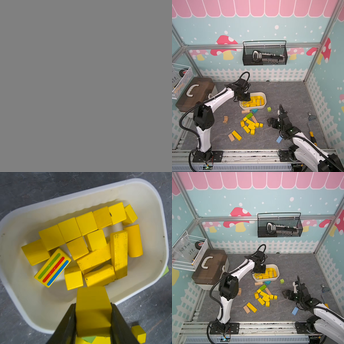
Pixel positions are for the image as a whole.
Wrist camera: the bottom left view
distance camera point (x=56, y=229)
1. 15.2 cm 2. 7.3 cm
1.
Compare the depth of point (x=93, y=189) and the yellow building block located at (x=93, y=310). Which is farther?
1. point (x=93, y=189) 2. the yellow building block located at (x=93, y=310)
1.
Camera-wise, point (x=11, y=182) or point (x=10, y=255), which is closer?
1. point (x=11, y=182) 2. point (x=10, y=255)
2.
